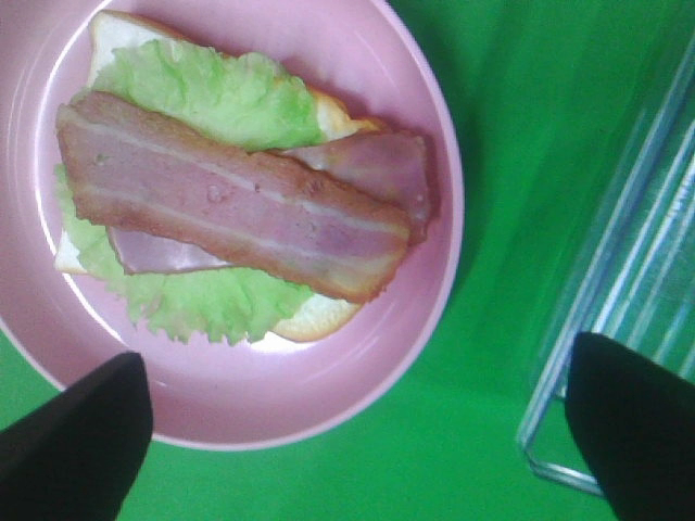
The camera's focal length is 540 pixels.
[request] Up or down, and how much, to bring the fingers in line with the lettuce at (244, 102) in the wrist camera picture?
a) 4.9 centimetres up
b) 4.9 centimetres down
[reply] a)
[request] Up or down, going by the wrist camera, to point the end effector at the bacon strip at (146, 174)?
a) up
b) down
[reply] a)
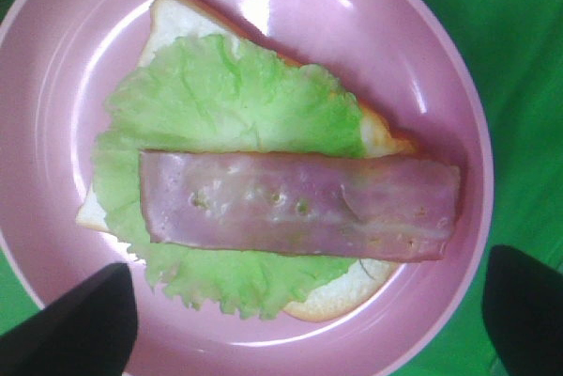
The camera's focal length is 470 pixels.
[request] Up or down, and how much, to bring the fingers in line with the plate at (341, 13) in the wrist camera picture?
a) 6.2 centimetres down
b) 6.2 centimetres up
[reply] b)
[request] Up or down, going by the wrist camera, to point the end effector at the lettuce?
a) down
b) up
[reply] b)
